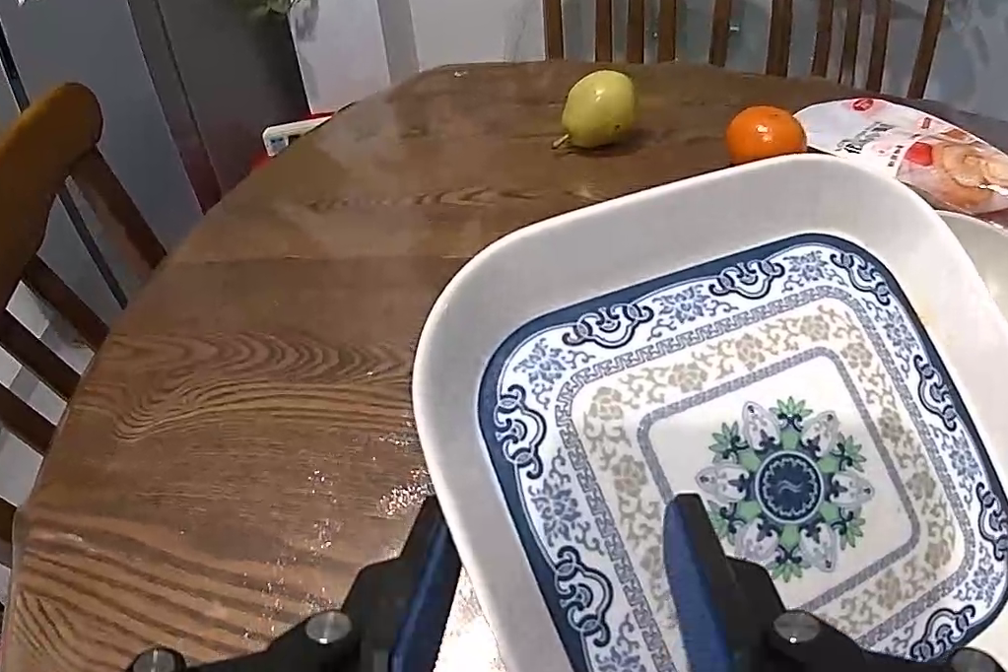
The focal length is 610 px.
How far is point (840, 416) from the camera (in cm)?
13.8
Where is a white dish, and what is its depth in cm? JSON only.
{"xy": [669, 332], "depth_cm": 14.5}
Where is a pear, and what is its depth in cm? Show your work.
Pixel: (598, 109)
Edge pixels: (564, 103), (634, 123)
Apparent size = sqrt((634 - 564)**2 + (123 - 103)**2) = 73 px
Actual size ~ 5.4 cm
Distance from the camera = focal length * actual size / apparent size = 610 * 5.4 / 73 = 45.1 cm
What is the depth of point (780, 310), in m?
0.148
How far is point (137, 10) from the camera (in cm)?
70.2
